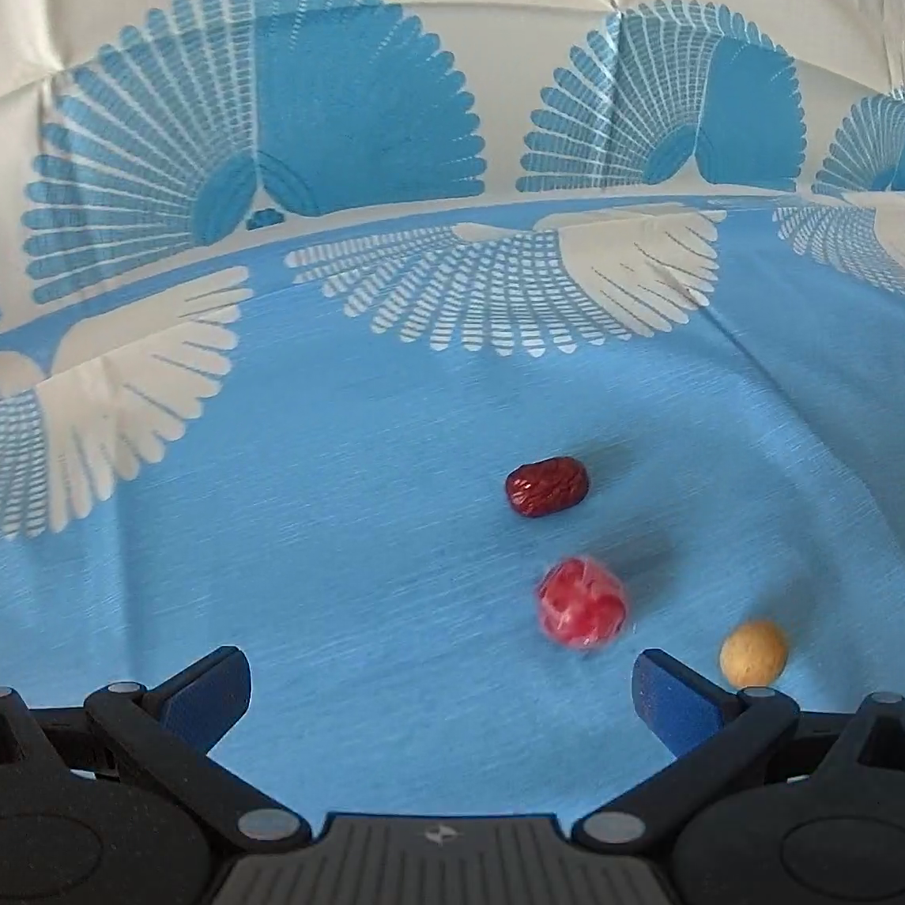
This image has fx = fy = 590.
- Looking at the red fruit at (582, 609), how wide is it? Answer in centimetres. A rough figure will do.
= 3
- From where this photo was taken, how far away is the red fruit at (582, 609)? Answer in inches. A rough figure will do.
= 7
